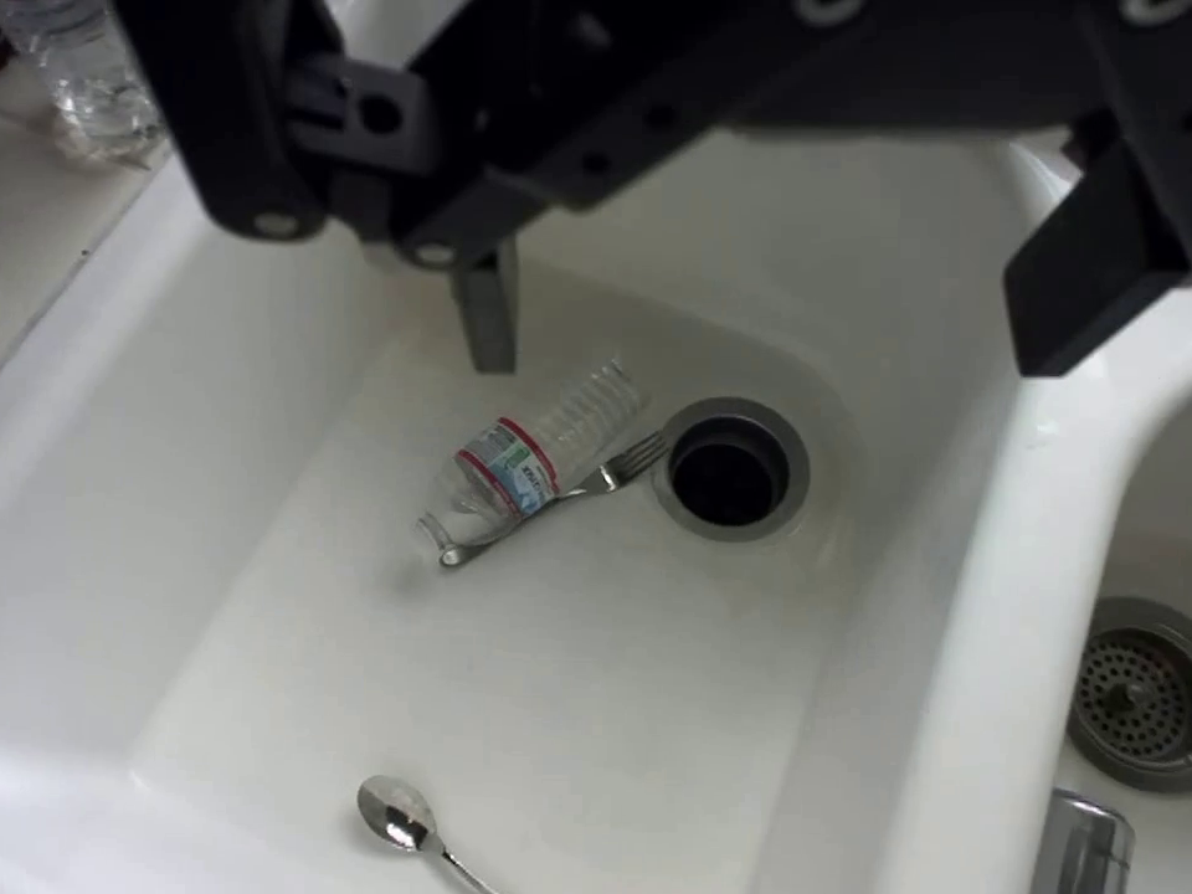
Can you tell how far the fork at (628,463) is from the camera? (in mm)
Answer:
About 428 mm from the camera.
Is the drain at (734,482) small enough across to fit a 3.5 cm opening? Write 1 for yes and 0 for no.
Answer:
0
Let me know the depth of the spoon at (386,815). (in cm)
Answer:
It's about 36.6 cm away.
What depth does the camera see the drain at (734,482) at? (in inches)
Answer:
16.9 in from the camera.
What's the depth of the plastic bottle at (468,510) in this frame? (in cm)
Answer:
I'd estimate 40.9 cm.
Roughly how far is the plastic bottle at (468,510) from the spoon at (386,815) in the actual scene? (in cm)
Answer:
Roughly 13.0 cm.
